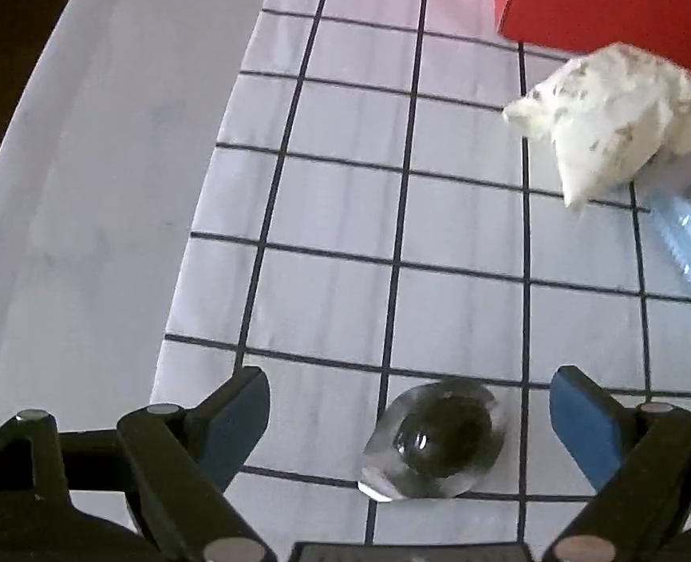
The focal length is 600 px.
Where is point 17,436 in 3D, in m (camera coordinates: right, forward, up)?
(-0.053, 0.084, -0.025)

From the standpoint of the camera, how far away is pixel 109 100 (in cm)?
23.5

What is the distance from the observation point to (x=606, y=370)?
0.197m

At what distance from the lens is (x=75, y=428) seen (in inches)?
7.20

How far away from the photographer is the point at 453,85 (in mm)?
243

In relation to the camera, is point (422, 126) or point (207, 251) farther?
point (422, 126)

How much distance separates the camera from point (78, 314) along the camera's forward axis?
7.82 inches

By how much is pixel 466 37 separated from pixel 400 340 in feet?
0.484

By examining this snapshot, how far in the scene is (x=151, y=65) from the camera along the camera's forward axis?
24.3 centimetres

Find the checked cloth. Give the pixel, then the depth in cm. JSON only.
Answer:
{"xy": [338, 198], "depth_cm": 22.0}

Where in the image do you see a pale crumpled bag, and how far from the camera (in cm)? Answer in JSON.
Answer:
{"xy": [625, 114], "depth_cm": 19.1}

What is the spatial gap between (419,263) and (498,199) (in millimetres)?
42

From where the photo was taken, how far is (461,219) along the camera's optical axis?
0.218 meters

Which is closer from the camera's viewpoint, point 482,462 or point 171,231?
point 482,462

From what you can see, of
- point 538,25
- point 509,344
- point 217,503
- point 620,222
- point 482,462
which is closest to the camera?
point 217,503

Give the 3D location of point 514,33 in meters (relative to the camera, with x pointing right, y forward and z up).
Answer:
(0.077, 0.252, 0.114)

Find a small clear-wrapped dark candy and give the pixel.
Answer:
(436,439)

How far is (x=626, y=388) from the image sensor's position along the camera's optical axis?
195 mm

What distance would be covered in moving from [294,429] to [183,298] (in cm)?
5.9

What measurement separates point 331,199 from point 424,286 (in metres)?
0.047
